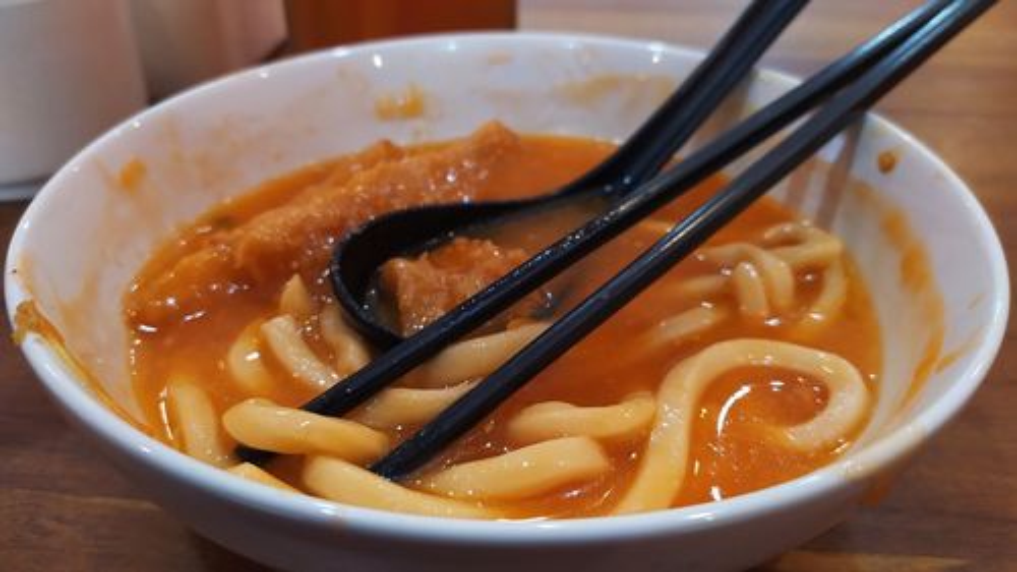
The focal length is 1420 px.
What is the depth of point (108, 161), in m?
0.297
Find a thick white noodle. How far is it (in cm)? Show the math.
Location: (700, 377)
Edges: (615, 507), (851, 365)
Apparent span = sqrt((851 - 615)^2 + (507 - 365)^2) = 275 px
Actual span: about 5.0 cm
Distance from the camera = focal length * actual span / apparent span = 1420 * 5.0 / 275 = 25.8 cm
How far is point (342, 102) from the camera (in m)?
0.351
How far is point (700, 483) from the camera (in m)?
0.246
